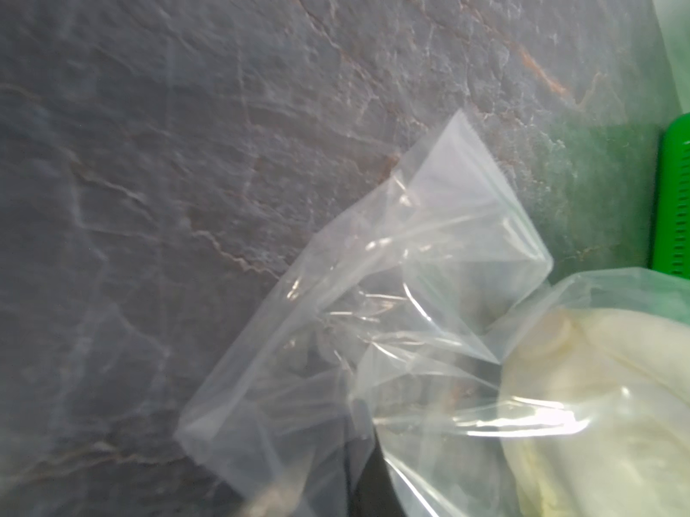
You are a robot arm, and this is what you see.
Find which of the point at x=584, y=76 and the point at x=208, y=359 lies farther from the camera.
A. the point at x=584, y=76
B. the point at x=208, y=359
A
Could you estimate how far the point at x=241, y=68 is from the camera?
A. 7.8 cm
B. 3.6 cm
A
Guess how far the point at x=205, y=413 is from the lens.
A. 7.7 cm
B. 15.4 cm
A
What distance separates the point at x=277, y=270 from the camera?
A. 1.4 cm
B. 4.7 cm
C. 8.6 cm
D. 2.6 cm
C
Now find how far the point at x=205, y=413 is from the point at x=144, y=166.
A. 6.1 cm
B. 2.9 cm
A
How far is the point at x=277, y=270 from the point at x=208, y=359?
2.9 cm
